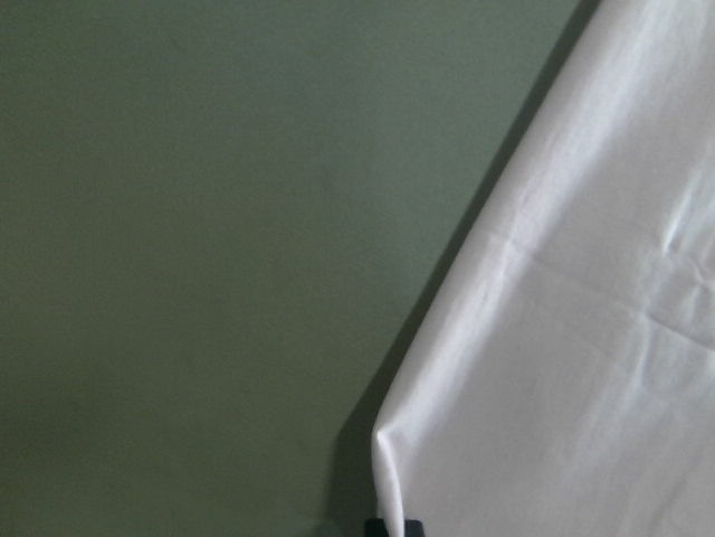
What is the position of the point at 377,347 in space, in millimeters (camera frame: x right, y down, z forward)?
(6, 23, 158)

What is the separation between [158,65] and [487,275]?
119mm

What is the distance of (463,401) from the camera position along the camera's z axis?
158mm

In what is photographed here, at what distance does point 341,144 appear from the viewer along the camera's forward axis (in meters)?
0.159

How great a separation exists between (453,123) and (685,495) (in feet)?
0.442

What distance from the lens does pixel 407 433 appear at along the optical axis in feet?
0.514

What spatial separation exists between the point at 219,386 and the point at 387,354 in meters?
0.051

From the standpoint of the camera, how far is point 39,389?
0.154m

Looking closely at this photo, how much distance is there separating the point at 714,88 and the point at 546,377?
0.345 ft

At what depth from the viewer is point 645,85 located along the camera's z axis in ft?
0.530

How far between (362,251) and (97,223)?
80 millimetres

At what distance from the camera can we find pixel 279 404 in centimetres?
15.7

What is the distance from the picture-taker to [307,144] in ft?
0.520

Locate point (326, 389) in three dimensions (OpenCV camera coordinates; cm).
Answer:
(-0.9, 3.6, 15.7)

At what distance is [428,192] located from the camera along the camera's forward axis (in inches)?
6.28

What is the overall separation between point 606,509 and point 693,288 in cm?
7.3

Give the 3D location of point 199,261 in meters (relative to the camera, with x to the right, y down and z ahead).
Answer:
(-0.048, -0.003, 0.157)

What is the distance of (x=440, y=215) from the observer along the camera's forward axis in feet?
0.524
